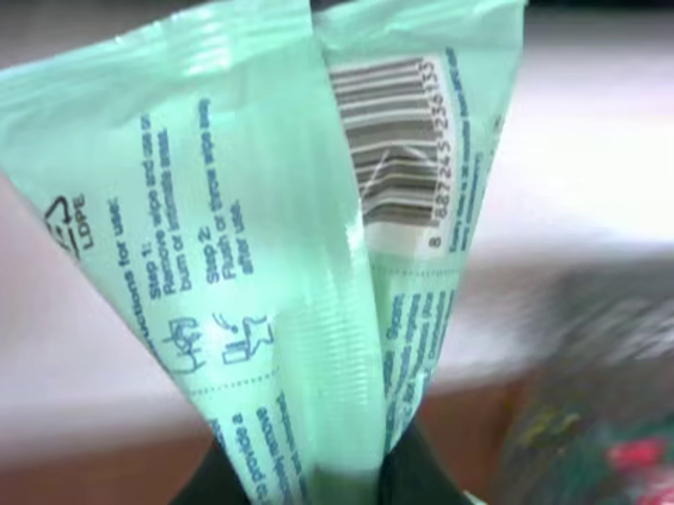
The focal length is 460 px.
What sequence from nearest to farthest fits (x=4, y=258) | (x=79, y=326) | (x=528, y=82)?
(x=528, y=82) → (x=4, y=258) → (x=79, y=326)

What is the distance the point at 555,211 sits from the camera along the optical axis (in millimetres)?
381

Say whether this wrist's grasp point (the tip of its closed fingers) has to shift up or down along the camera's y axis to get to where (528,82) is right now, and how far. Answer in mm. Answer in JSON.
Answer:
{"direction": "up", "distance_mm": 143}

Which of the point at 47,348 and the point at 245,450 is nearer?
the point at 245,450

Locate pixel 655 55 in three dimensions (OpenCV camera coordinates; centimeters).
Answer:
(20.7, -12.9, 30.0)

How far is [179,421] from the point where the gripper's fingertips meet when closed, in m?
0.449

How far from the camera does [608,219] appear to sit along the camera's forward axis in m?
0.400

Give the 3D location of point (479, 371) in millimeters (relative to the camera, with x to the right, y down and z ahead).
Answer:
(172, 143, 554)

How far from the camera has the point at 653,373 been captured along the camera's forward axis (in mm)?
449

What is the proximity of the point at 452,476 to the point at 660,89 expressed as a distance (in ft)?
1.285

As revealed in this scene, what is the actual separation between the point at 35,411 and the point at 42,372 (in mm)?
82

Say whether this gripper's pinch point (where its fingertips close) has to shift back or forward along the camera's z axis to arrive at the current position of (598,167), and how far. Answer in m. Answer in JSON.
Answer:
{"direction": "forward", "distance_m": 0.260}

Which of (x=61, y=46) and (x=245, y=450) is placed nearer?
(x=245, y=450)

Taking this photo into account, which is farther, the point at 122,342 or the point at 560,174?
the point at 122,342

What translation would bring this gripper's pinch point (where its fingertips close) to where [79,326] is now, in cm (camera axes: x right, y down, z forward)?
(-21.9, 3.0, 29.0)

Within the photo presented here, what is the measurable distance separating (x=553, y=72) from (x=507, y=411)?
0.375 m

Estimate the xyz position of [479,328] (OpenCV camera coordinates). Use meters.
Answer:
(0.152, 0.082, 0.491)

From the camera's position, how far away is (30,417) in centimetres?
47.2

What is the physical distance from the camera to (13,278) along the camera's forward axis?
33.4cm

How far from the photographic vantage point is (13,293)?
34.6 cm

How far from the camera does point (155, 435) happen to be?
0.472 m

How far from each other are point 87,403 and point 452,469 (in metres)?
0.393

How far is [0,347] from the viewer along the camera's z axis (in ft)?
1.279

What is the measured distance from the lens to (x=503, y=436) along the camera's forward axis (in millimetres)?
499

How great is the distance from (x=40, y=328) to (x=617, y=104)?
48.1cm

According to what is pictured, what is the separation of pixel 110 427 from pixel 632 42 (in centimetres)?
56.4

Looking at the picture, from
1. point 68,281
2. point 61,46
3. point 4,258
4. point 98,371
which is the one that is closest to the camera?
point 61,46
